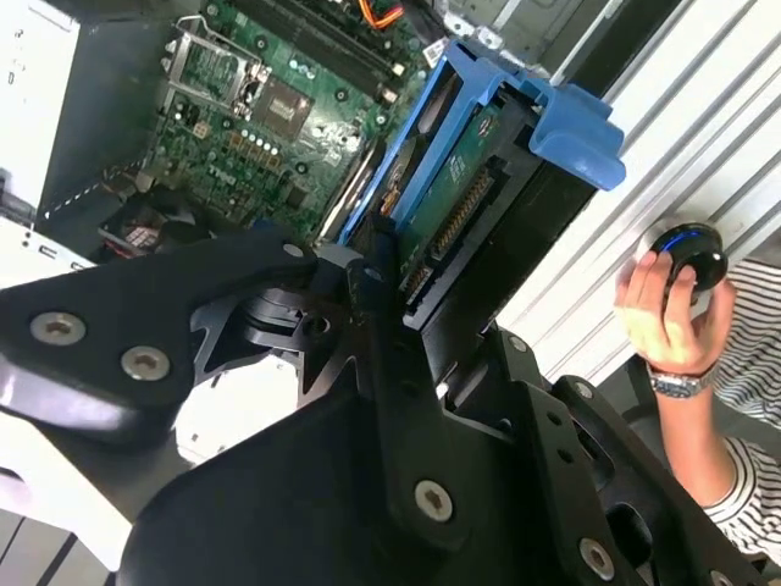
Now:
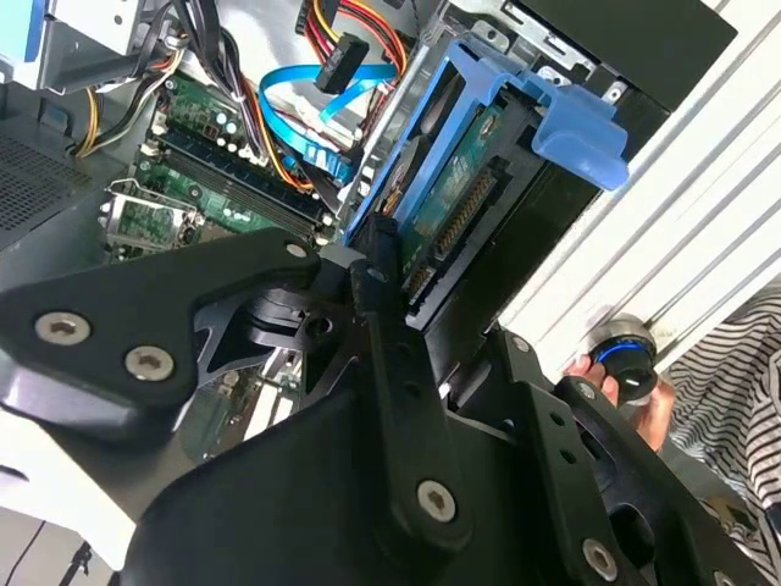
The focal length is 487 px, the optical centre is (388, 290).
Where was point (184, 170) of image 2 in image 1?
[253, 12]
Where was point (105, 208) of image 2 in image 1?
[170, 47]
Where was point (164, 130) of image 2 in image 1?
out of view
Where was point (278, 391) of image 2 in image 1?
hidden
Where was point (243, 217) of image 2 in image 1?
[308, 73]
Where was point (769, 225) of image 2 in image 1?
out of view
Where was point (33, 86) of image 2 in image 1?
out of view
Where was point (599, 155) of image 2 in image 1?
moved
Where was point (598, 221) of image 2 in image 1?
[672, 93]
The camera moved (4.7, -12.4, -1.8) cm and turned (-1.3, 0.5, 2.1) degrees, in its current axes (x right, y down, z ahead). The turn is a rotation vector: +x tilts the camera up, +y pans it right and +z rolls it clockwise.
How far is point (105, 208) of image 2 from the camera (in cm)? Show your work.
Same point in image 1: (170, 47)
Lens distortion: small
Without the rotation = (170, 47) rotated by (1.3, -0.5, -2.1) degrees = (153, 40)
Disparity in y = 40 − 208 = -168 px
Pixels from centre = 40 − 290 = -250 px
Depth = (focal length × move down − pixels from centre × move ahead) ÷ disparity = (487 × (-12.4) − (-250) × (-1.8)) ÷ (-168) = (-6038.8 − 450) ÷ (-168) = -6488.8 ÷ (-168) = 38.6 cm
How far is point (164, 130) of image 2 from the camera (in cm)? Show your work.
Same point in image 1: out of view, so can't triangulate
Depth ≈ 35.5 cm
